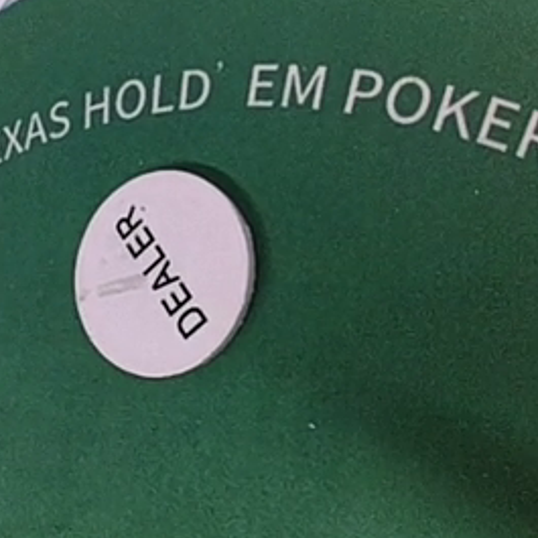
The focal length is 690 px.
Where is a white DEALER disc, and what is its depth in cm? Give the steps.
Location: (165, 252)
Edges: (164, 171), (164, 376)
Size in pixels = 376 - 171 = 205 px
True size: about 4.7 cm
Distance from the camera = focal length * true size / size in pixels = 690 * 4.7 / 205 = 15.8 cm
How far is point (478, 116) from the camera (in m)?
0.130
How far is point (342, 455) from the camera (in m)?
0.134
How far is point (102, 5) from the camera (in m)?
0.181
